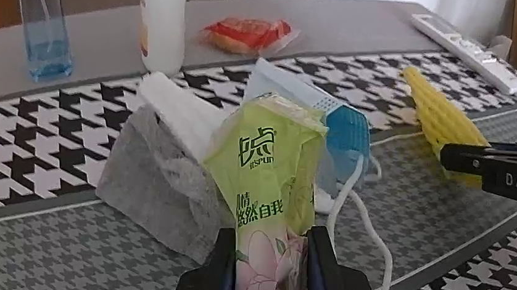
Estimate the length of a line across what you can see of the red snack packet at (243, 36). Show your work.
Physical span: about 9.0 cm
Edge pixels: (203, 35), (294, 39)
Apparent span = sqrt((294 - 203)^2 + (39 - 35)^2) = 91 px
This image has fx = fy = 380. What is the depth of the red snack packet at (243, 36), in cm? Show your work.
Depth = focal length * physical span / apparent span = 380 * 9.0 / 91 = 37.6 cm
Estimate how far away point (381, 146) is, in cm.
28.4
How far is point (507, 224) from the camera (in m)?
0.237
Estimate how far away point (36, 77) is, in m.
0.281
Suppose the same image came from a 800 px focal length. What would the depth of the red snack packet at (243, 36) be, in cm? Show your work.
Depth = focal length * physical span / apparent span = 800 * 9.0 / 91 = 79.1 cm
